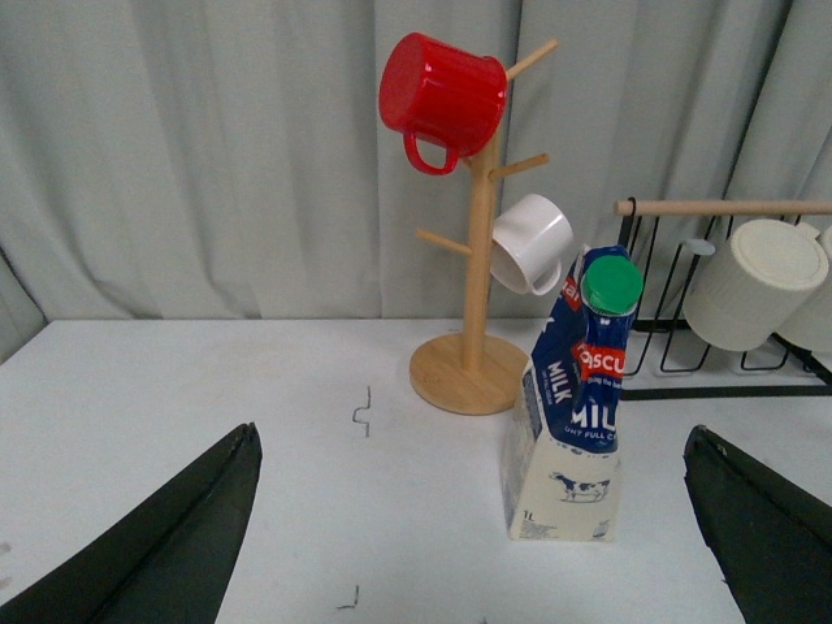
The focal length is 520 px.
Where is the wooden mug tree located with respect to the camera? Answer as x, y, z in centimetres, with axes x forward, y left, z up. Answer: (51.2, -4.9, -5.3)
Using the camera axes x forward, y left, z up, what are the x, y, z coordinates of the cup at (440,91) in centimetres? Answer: (34.2, -1.6, 15.1)
